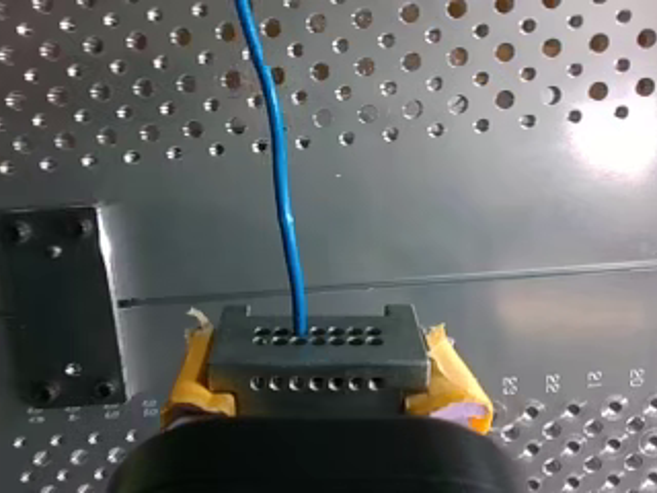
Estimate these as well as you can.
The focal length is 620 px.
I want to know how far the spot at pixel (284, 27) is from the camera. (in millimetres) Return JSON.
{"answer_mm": 275}
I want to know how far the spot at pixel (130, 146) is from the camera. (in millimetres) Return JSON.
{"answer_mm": 286}
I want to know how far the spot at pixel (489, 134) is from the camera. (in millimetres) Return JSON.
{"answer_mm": 282}
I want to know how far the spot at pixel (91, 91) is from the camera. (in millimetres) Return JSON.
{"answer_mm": 281}
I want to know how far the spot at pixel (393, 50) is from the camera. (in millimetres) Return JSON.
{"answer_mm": 276}
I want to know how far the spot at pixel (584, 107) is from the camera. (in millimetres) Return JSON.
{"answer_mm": 279}
